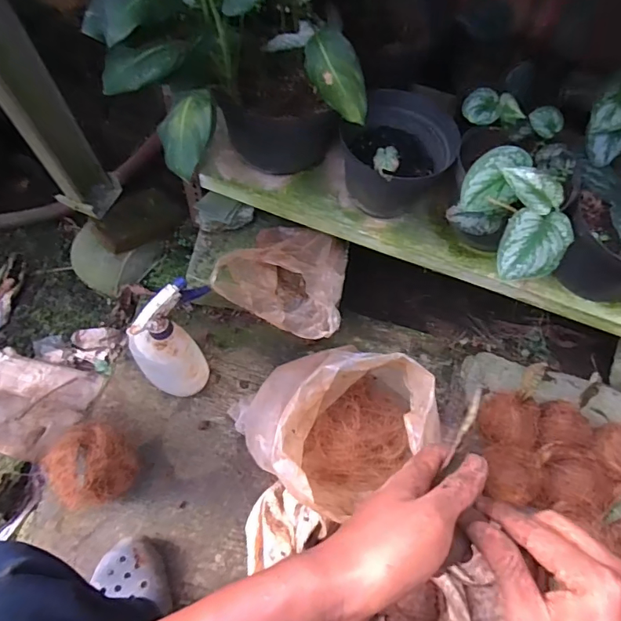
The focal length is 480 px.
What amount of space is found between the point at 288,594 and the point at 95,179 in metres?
0.763

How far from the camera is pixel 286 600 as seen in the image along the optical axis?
0.825 ft

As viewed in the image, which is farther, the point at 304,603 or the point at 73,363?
the point at 73,363

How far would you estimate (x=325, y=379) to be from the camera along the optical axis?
53.7 cm

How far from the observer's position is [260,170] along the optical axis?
0.788 meters

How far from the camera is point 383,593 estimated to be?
0.852 ft

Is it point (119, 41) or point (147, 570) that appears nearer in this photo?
point (119, 41)

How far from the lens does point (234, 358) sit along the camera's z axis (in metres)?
0.821

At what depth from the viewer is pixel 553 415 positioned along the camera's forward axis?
2.373ft

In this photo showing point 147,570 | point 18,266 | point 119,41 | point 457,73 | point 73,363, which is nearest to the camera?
point 119,41

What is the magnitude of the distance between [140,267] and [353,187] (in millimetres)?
415

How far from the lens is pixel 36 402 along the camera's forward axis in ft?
2.510

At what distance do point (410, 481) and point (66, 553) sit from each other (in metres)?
0.595

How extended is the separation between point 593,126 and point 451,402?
17.96 inches

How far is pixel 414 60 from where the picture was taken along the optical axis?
850 mm

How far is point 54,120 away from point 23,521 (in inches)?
23.78

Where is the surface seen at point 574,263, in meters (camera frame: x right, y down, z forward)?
(0.367, -0.066, 0.667)

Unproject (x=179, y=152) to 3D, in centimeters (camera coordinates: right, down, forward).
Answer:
(-14.2, -17.1, 52.0)

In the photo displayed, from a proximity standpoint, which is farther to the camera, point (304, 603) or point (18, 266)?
point (18, 266)

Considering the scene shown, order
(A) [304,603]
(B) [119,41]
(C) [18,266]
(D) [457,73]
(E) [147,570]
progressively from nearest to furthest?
(A) [304,603] → (B) [119,41] → (E) [147,570] → (D) [457,73] → (C) [18,266]

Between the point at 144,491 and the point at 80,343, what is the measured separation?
0.334 metres

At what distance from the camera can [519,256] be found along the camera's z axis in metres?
0.519

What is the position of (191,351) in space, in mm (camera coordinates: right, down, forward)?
(-170, 59, 685)
